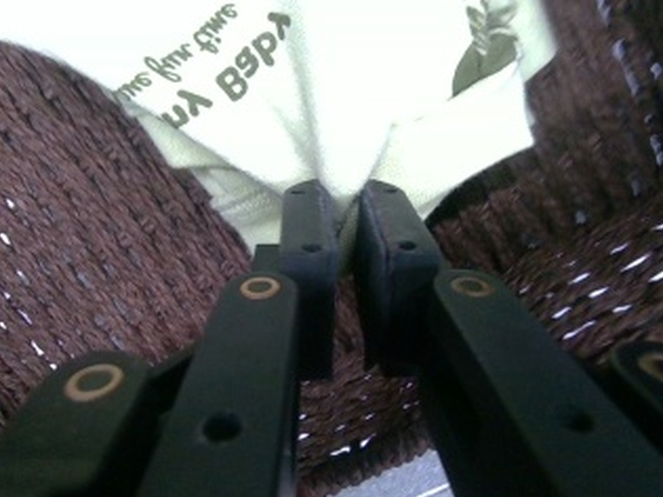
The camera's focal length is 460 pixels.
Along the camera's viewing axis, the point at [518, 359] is 2.5 inches out.
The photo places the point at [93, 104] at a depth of 6.0 inches.
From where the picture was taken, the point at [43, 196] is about 6.4 inches away.
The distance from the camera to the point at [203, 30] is 5.2 inches.
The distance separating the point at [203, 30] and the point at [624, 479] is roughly 5.4 inches.
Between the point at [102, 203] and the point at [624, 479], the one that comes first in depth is the point at [624, 479].
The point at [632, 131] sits 6.2 inches from the camera.
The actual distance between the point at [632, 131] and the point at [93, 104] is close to 7.2 inches.
